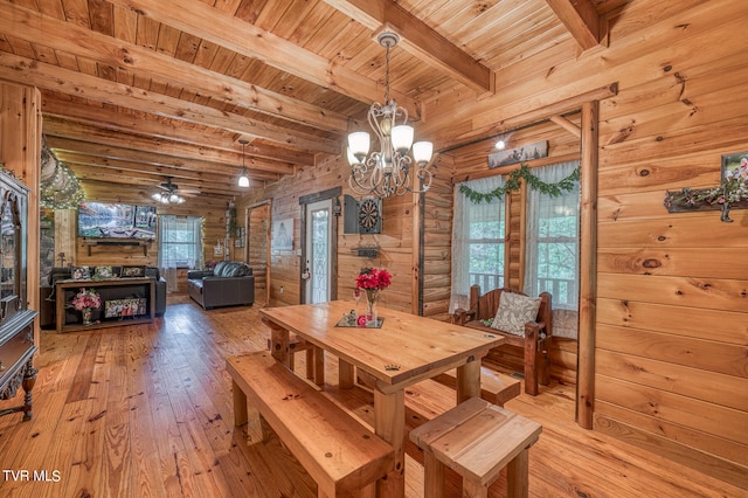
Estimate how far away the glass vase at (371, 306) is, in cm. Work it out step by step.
Endpoints: (372, 289), (372, 327)
Real size ~ 24.4 cm
Size in the image = 327 - 289 = 38 px
Focal length ~ 310 px
Distance = focal length * real size / size in the image = 310 * 24.4 / 38 = 199.1 cm
